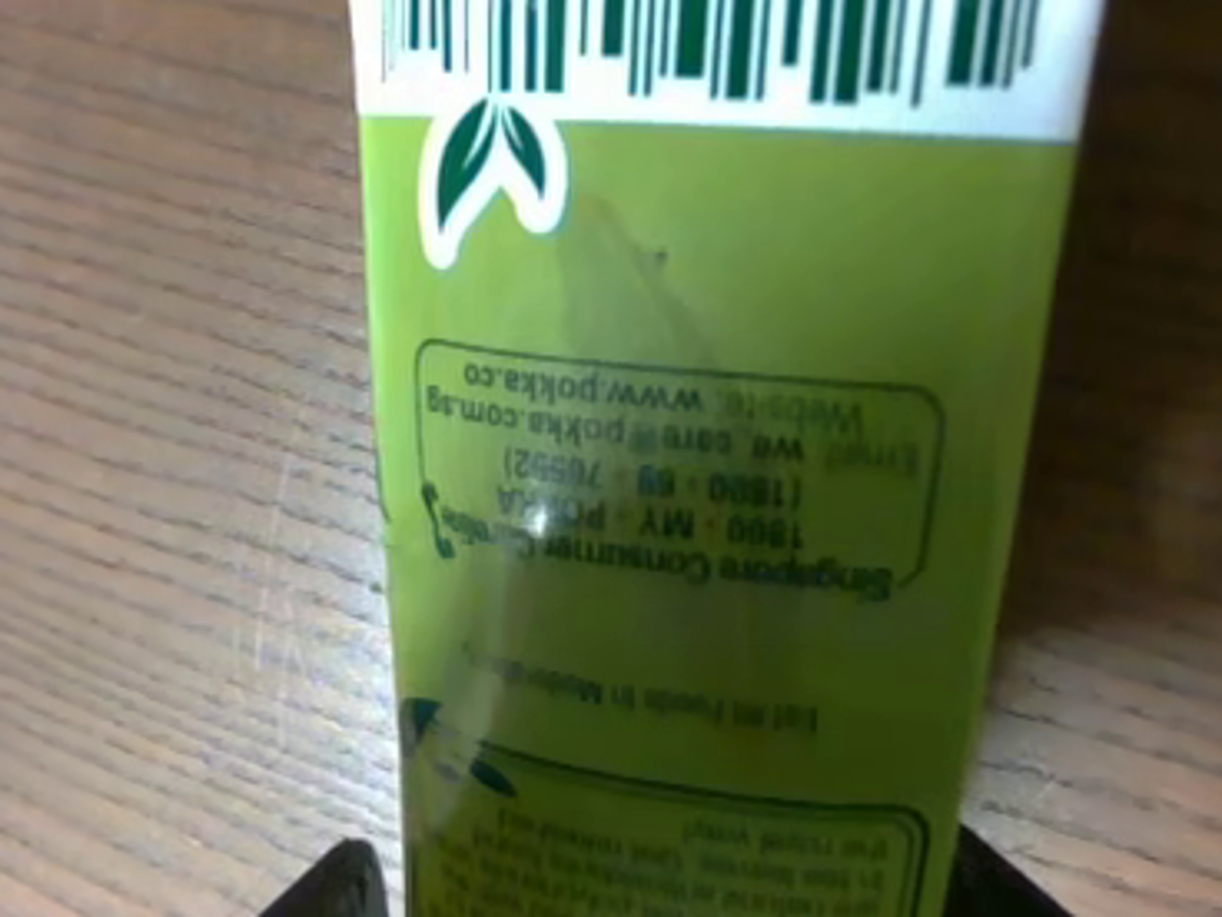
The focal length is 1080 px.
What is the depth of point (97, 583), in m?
0.149
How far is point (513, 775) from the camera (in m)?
0.068
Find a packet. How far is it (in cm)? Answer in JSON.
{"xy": [715, 137], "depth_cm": 5.4}
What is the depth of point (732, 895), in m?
0.068
